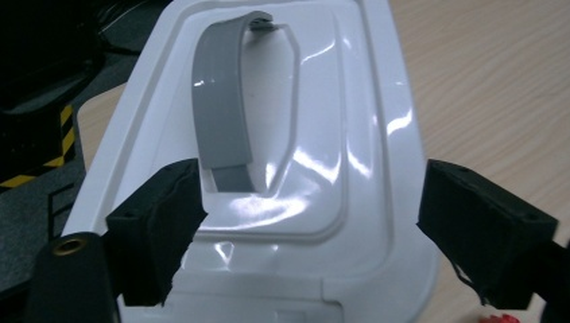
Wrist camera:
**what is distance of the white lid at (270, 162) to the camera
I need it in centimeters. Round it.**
22 centimeters

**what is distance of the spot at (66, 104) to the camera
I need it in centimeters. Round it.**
131 centimeters

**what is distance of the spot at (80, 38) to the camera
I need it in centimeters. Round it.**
142 centimeters

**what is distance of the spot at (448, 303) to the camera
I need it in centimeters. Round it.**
22 centimeters

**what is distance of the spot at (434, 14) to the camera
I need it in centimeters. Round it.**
38 centimeters

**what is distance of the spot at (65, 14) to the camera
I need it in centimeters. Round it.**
133 centimeters

